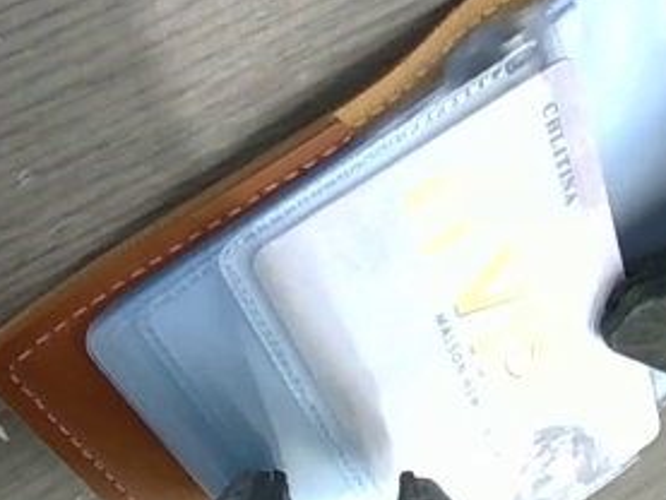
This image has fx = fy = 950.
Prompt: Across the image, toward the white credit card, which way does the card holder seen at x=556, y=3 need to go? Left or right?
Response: left

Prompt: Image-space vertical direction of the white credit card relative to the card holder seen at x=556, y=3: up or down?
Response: down

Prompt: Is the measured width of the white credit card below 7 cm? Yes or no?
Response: yes

